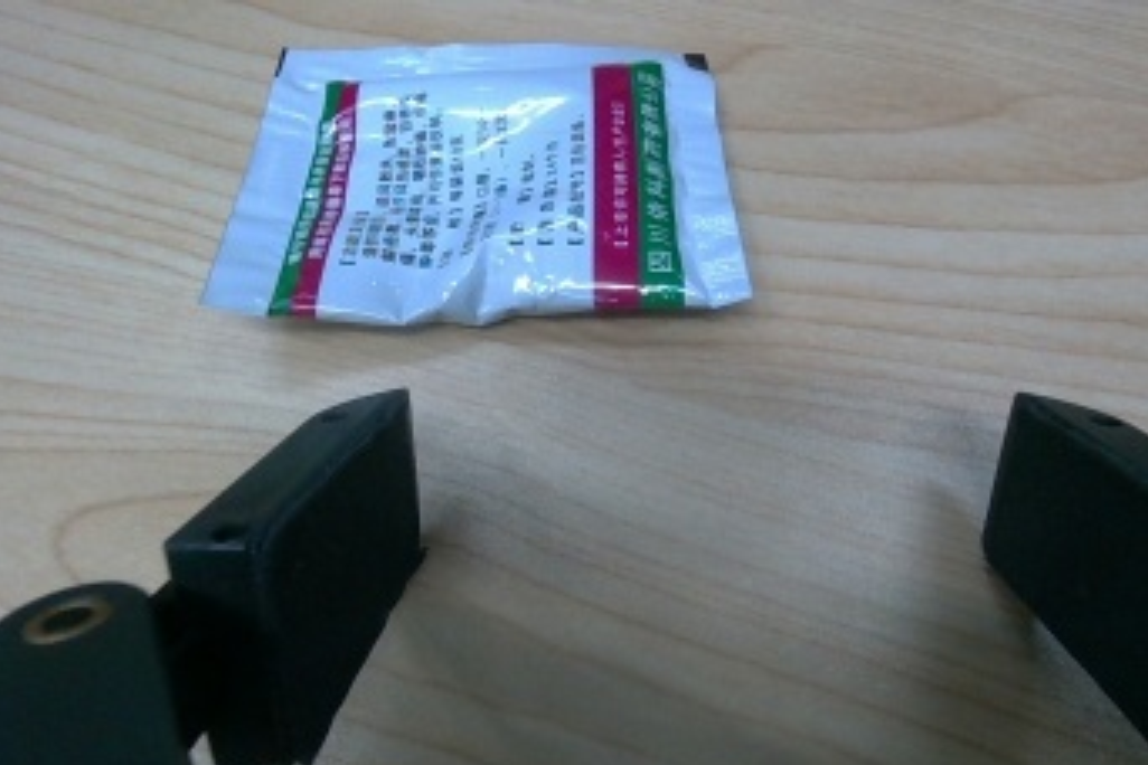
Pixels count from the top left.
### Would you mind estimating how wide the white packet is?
8.2 cm

